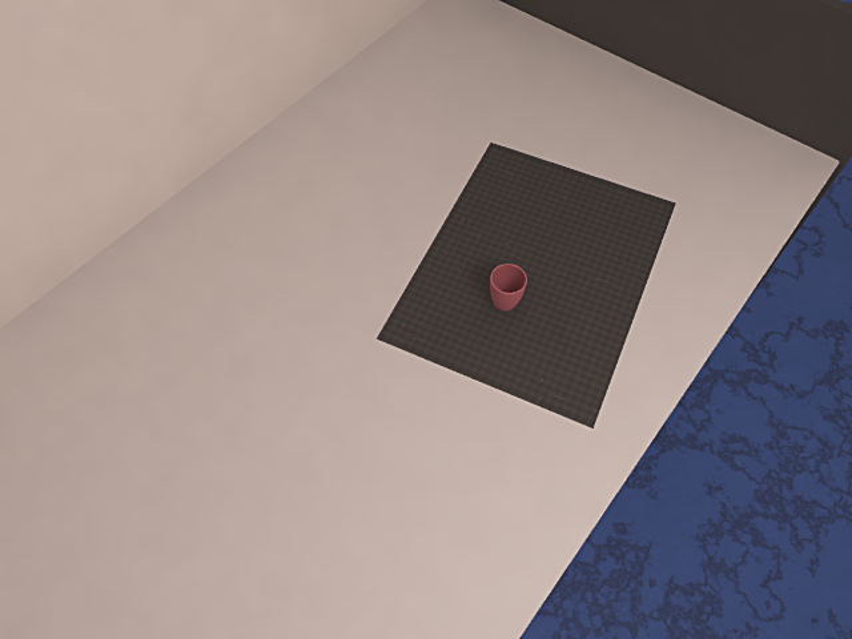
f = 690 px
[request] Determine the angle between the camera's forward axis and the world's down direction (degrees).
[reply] 31
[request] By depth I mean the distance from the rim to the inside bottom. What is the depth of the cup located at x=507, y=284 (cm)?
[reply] 5
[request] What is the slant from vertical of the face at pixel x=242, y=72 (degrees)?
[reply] 0
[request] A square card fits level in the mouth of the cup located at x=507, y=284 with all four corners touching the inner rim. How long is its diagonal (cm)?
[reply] 5
